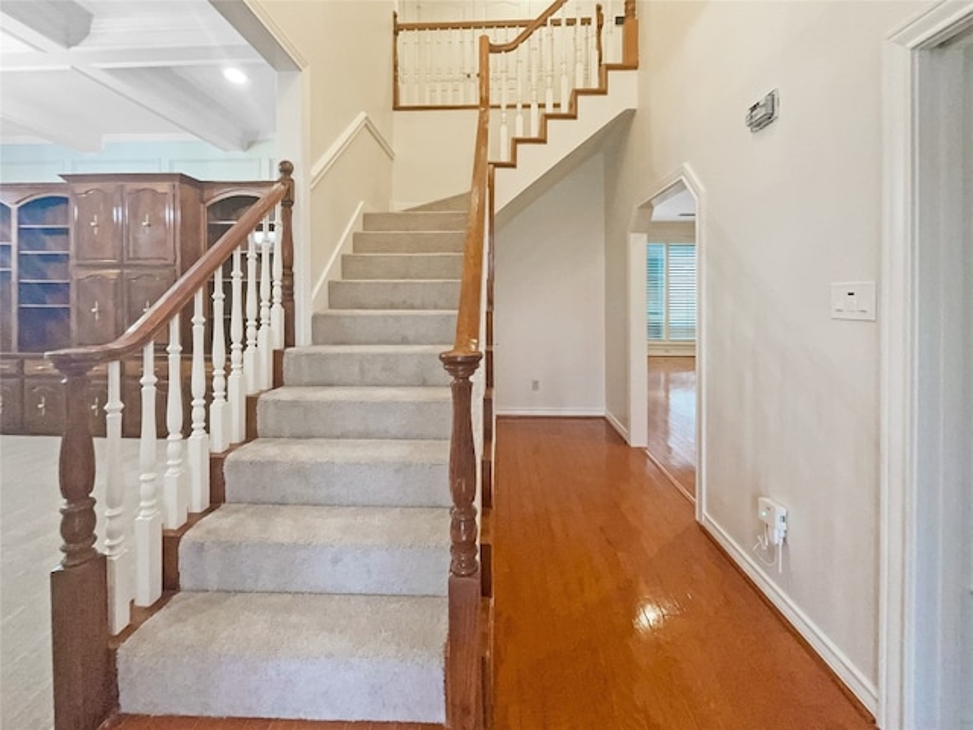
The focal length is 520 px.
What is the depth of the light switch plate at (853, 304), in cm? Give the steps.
Edge pixels: (830, 301), (876, 301)
True span ≈ 14.5 cm
Apparent span = 876 - 830 = 46 px
Distance from the camera = focal length × true span / apparent span = 520 × 14.5 / 46 = 163.9 cm
